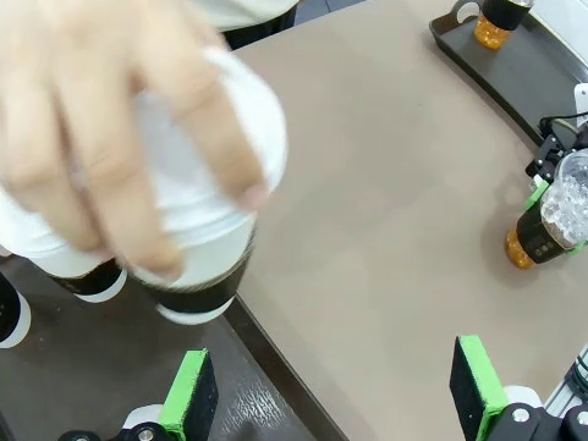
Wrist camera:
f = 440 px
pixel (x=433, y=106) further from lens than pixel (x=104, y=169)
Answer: yes
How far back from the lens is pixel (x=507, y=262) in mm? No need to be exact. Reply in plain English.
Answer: The photo places pixel (x=507, y=262) at a depth of 497mm.
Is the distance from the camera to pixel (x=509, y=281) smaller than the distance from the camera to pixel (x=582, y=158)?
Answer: no
